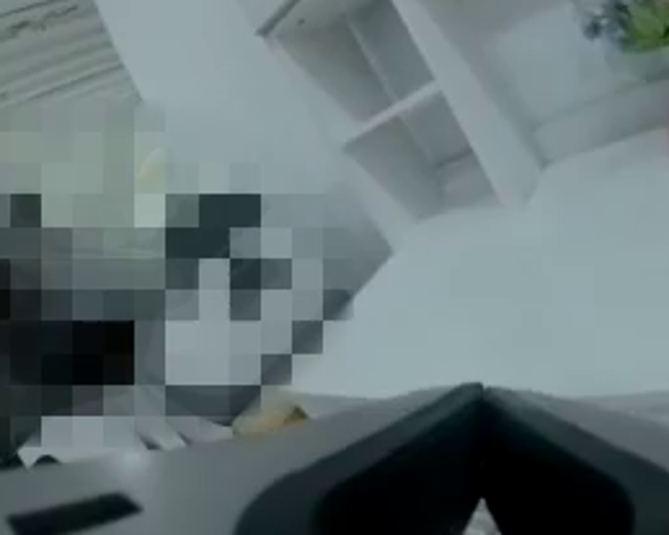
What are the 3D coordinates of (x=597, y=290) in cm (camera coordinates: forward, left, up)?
(33.2, -25.8, -3.2)

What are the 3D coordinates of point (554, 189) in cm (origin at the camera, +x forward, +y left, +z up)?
(59.1, -37.2, 13.1)

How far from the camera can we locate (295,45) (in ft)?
2.376

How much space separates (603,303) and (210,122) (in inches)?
52.96

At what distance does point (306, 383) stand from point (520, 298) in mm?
332

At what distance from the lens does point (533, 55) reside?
2.042 ft

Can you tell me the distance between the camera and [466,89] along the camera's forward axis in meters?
0.570

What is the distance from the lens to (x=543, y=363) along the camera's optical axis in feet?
1.040

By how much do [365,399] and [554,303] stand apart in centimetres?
24.5

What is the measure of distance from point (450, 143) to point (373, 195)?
0.246m

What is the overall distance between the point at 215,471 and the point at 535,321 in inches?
14.57

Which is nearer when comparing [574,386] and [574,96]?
[574,386]

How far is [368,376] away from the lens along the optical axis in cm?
50.2

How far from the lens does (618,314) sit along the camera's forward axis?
291mm

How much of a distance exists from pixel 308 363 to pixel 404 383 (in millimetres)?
239

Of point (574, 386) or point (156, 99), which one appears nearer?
point (574, 386)

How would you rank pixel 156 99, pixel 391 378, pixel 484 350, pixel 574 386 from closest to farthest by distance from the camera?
pixel 574 386 < pixel 484 350 < pixel 391 378 < pixel 156 99

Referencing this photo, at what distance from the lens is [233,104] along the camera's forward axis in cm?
125.6

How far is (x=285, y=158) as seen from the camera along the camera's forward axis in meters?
1.246

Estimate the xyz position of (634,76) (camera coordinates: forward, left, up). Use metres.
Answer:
(0.514, -0.529, 0.355)

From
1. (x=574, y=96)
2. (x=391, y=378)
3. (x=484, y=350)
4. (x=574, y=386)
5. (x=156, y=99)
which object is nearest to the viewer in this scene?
(x=574, y=386)

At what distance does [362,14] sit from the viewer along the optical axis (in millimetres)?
800
